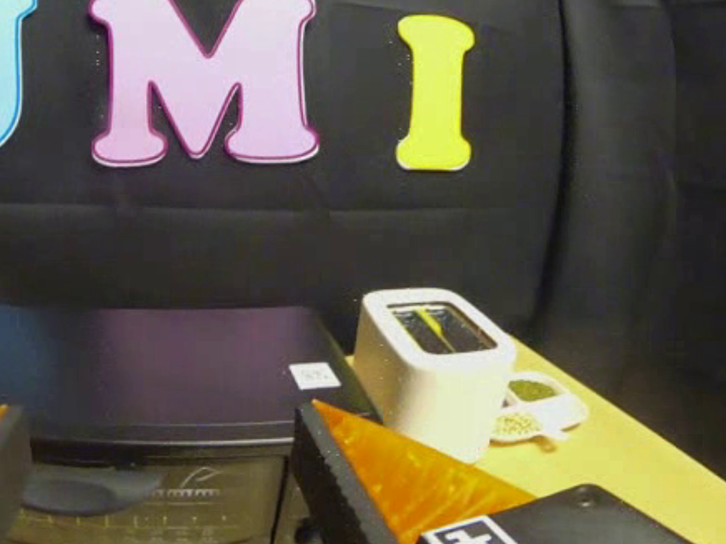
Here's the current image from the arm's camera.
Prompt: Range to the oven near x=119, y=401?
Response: 30.8 centimeters.

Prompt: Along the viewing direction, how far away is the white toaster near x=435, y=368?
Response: 48.3 centimeters.

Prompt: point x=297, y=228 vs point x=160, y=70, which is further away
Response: Point x=297, y=228.

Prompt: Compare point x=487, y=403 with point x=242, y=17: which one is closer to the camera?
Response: Point x=487, y=403.

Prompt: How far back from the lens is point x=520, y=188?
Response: 106.9 centimeters.

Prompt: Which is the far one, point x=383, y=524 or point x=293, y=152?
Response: Point x=293, y=152.

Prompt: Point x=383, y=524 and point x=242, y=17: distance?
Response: 84.1 centimeters.

